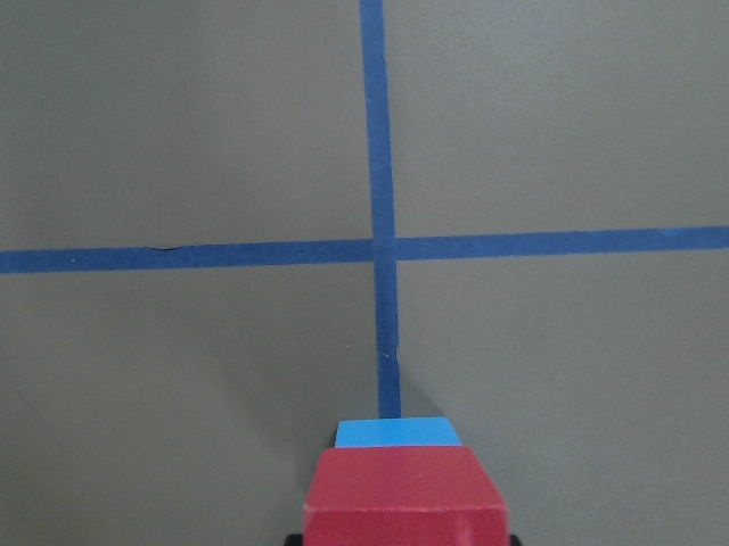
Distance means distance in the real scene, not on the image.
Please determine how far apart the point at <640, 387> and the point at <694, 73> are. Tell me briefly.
Just about 14.0 cm.
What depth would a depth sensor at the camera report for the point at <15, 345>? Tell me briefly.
Close to 23.5 cm.
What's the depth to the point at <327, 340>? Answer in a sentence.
I'd estimate 23.4 cm.
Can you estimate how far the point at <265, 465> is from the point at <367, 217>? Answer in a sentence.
I get 12.0 cm.
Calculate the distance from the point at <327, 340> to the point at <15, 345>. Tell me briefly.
About 13.9 cm apart.
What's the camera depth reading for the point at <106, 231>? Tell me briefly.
Roughly 23.4 cm from the viewpoint.
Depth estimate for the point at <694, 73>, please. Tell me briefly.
Close to 23.0 cm.
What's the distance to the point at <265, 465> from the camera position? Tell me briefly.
23.6 cm.
